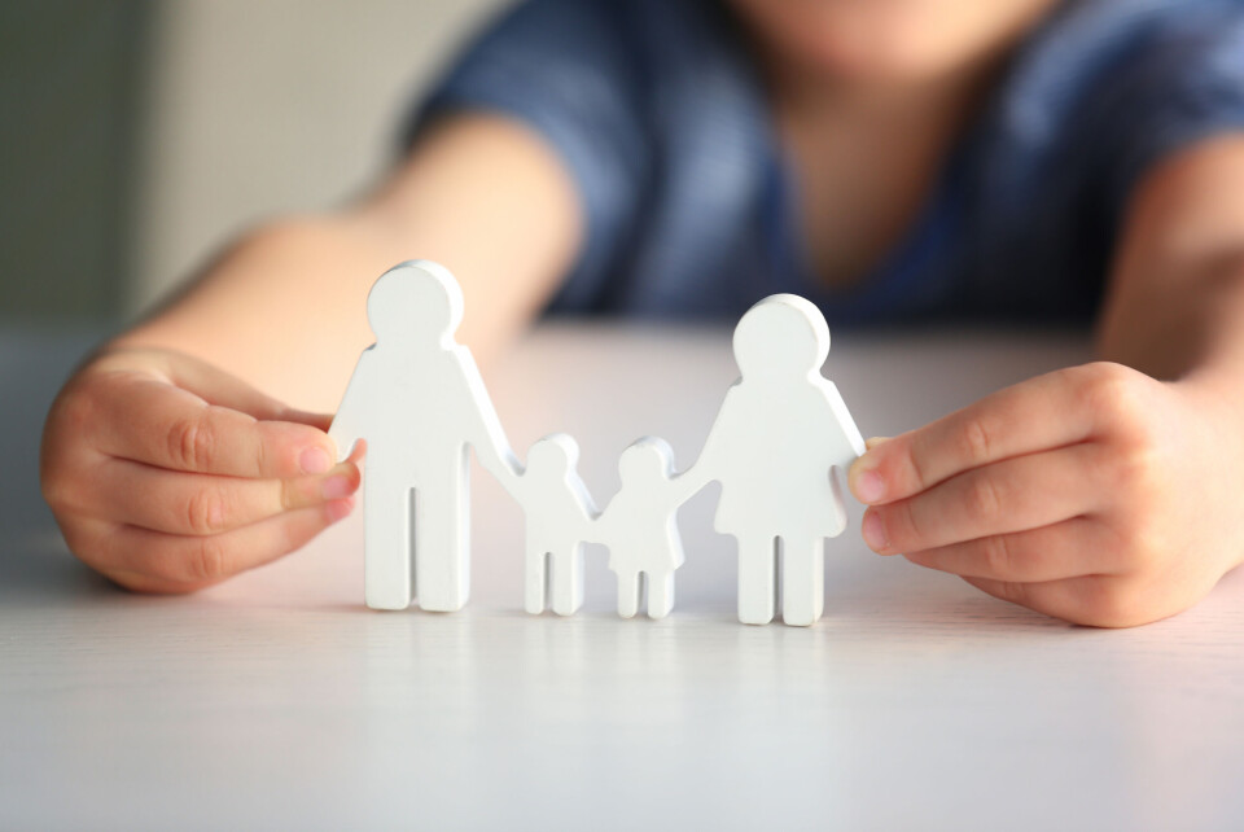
Question: So how long's the white wooden family figure? Round it.
Answer: 4 inches

Question: So how long's the tall father figurine @ (417, 439)? Round it.
Answer: 3 inches

Question: Wider than 3 inches? I mean the tall father figurine @ (417, 439).
Answer: nope

Question: What's the depth to the tall father figurine @ (417, 439)? Round it.
Answer: 16 inches

